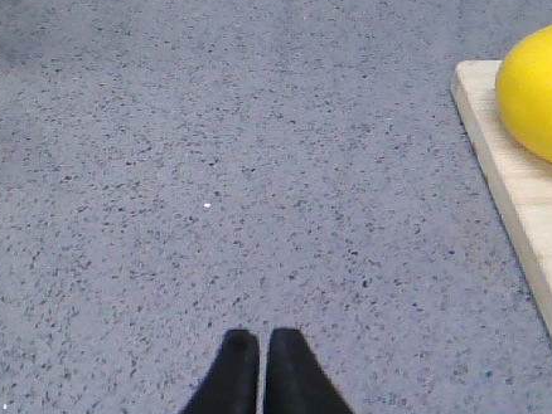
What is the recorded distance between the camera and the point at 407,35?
1.388 feet

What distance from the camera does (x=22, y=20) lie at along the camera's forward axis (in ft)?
1.398

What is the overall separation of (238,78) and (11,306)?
192 mm

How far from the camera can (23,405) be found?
241mm

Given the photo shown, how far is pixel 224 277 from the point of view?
0.928ft

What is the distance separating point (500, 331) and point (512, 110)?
0.352 feet

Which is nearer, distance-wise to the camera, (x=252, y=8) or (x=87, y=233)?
(x=87, y=233)

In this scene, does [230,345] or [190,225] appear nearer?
[230,345]

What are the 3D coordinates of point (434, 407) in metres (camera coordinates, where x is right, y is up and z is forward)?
(0.061, -0.077, 0.244)

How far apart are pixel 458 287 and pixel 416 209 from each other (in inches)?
1.91

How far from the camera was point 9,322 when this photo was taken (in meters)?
0.265

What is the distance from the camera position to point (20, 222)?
11.92 inches

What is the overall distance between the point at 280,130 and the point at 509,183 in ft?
0.412

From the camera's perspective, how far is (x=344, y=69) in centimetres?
39.5

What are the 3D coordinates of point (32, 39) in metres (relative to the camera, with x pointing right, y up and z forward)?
(-0.162, 0.111, 0.411)

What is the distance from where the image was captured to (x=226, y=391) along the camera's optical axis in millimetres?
88

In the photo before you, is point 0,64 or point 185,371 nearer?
point 185,371

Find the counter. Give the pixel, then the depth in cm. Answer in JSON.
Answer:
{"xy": [114, 173], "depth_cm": 32.8}
